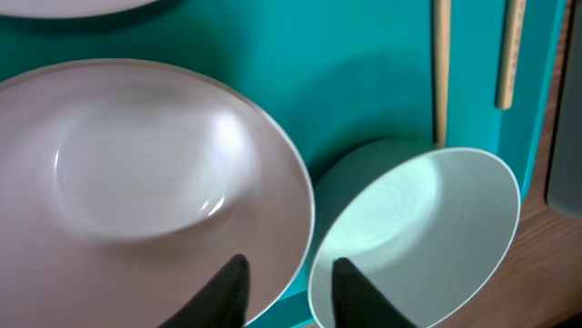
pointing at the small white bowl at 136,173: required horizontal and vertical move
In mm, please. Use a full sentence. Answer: Depth aside, aligning with the small white bowl at 136,173 needs a move of 70 mm to the left and 10 mm up.
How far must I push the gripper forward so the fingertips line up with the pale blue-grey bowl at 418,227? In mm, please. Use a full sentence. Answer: The forward distance from the fingertips along the gripper's pointing direction to the pale blue-grey bowl at 418,227 is 91 mm.
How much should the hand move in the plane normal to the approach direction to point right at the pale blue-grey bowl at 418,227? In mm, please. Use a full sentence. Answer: To center the pale blue-grey bowl at 418,227 on the tool axis, the gripper moves 87 mm to the right and 54 mm down.
